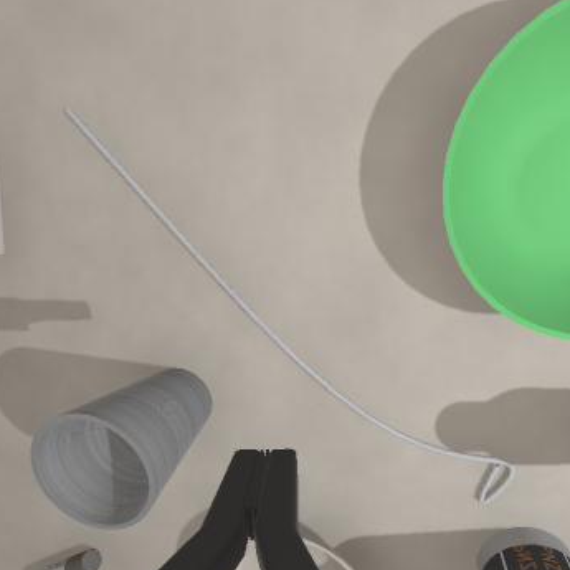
Operator: does the camera sit more than 10 centimeters from the cup at (106, 463)
(Y/N)
Robot: Y.
Operator: Give an estimate of the distance between point (413, 256) and the cup at (106, 463).
Robot: 22.0 centimeters.
Operator: What's the straight distance from point (68, 392) over to point (392, 337)?
Robot: 24.2 centimeters.
Operator: whats closer to the camera point (157, 25) or point (68, 392)
Robot: Point (157, 25).
Operator: I want to know how far point (392, 337) is from the camera.
Robot: 23.4 centimeters.
Operator: Under 50 centimeters from the camera, point (413, 256)? (Y/N)
Robot: Y.
